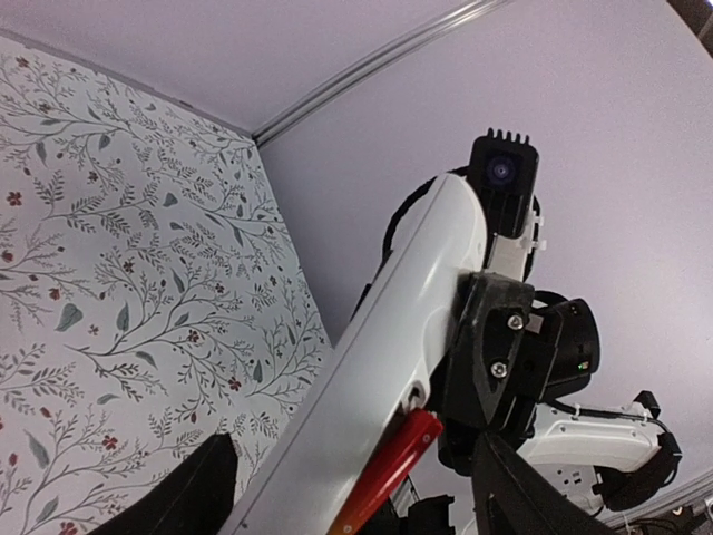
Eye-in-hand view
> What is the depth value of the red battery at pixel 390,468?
around 8.5 centimetres
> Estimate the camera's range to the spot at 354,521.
around 7.7 centimetres
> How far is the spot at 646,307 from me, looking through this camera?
around 51.8 centimetres
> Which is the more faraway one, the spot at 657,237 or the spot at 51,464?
the spot at 657,237
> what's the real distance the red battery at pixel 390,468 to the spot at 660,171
around 71.4 centimetres
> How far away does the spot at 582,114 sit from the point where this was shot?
around 56.6 centimetres
